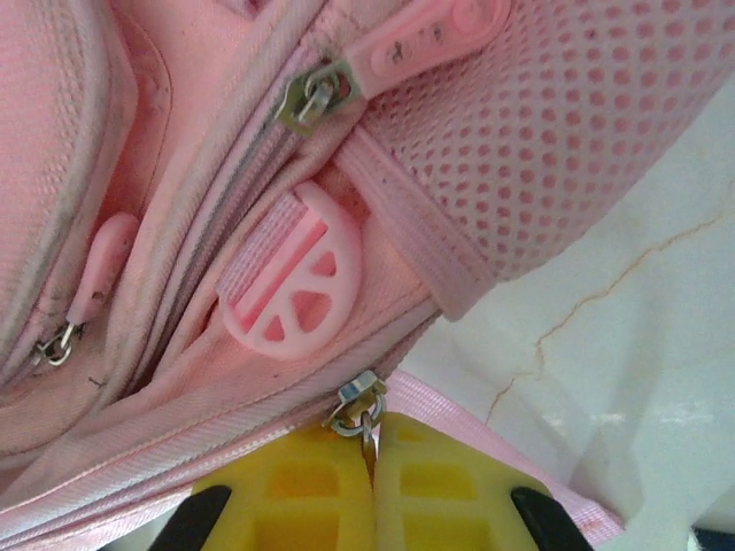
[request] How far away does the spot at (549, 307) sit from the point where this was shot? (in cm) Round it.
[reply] roughly 15 cm
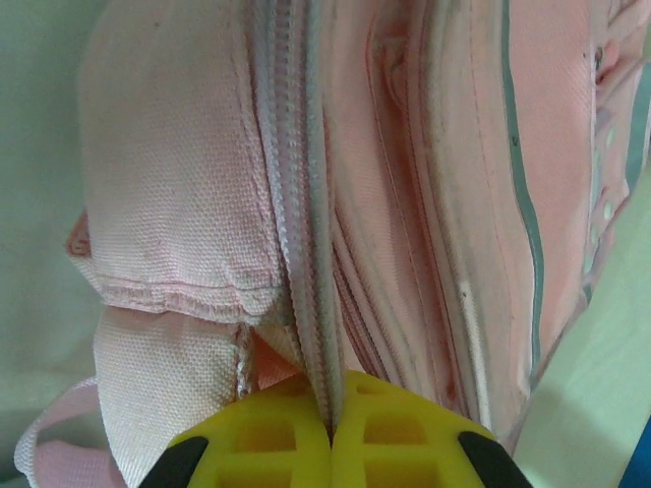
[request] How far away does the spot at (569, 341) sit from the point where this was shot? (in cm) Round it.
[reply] roughly 62 cm
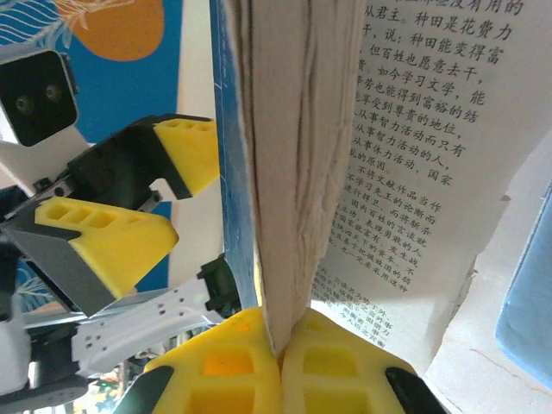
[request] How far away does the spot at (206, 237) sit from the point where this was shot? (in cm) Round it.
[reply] roughly 81 cm
